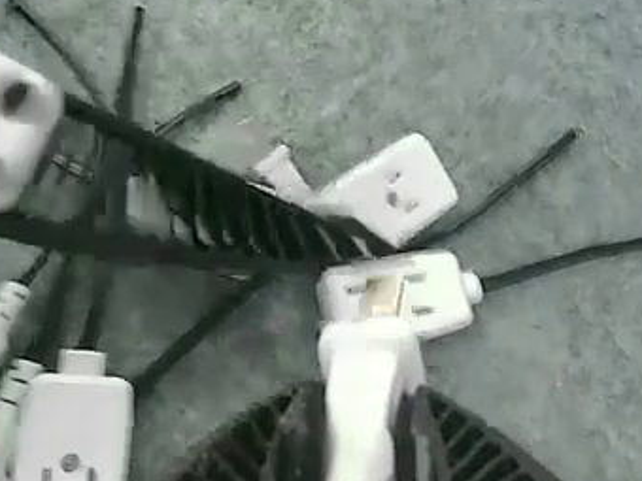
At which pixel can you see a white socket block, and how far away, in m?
[401, 291], 0.291 m

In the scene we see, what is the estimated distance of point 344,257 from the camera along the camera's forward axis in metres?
0.28

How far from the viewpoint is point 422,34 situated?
343 mm

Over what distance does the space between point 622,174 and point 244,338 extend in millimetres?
171

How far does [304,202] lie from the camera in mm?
298

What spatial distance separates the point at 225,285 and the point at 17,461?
8.4cm

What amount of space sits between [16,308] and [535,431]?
17.7 cm

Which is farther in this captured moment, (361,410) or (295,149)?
(295,149)

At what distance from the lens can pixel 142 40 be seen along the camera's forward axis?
1.046ft

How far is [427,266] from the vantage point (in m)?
0.29

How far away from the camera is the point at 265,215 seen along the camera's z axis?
263 mm

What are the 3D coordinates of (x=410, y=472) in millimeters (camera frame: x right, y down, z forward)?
(12, 32, 117)

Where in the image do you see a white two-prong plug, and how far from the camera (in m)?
[354,478], 0.117 m

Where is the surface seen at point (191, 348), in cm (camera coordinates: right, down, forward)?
(-4.2, 3.5, 28.5)

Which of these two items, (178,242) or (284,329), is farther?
(284,329)

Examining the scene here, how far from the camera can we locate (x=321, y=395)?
0.420 ft

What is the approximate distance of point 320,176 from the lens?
1.033 feet

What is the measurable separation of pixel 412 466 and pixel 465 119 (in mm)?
236

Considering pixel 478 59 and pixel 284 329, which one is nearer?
pixel 284 329
